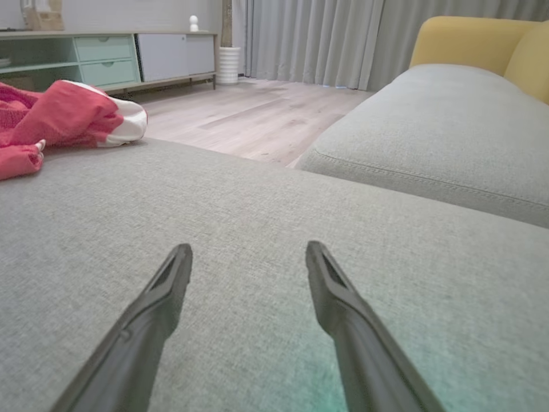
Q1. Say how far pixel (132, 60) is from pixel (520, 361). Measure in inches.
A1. Straight line: 98.4in.

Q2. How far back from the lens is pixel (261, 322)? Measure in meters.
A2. Its depth is about 0.117m.

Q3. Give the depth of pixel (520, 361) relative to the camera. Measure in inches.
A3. 4.5in from the camera.

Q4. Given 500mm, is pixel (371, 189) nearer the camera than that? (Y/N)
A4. Y

